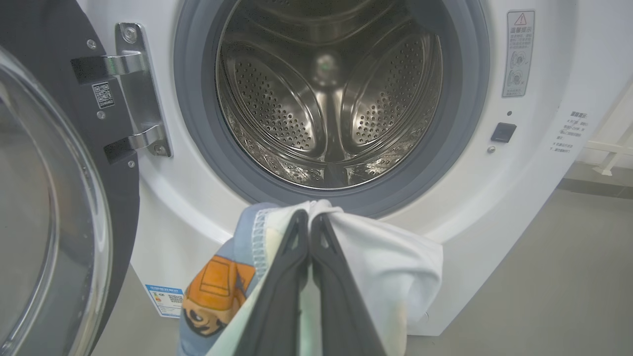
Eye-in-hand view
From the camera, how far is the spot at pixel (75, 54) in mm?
171 mm.
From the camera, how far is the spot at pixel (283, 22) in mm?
461 mm.
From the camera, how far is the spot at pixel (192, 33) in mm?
222 mm.
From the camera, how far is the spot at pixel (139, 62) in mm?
227 mm.
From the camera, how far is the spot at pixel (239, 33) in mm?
479 mm.
